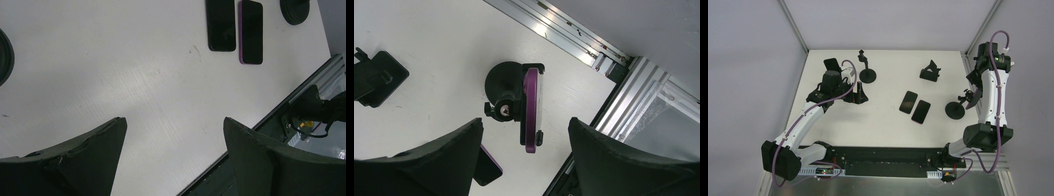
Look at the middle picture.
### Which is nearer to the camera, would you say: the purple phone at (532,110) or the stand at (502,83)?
The purple phone

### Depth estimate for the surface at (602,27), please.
Around 37.6cm

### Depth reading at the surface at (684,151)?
Around 47.7cm

